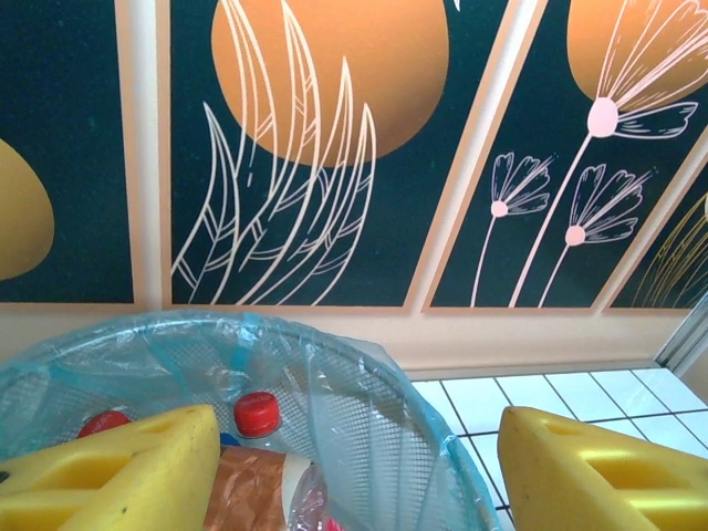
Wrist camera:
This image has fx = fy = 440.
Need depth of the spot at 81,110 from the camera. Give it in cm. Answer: I'd estimate 38.9 centimeters.
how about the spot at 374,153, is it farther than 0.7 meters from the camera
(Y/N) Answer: N.
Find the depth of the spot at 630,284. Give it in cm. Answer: 72.9 centimeters.
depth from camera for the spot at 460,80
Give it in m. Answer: Maybe 0.458 meters.
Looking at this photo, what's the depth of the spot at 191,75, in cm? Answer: It's roughly 39.5 centimeters from the lens.
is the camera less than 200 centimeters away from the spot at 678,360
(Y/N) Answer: Y.
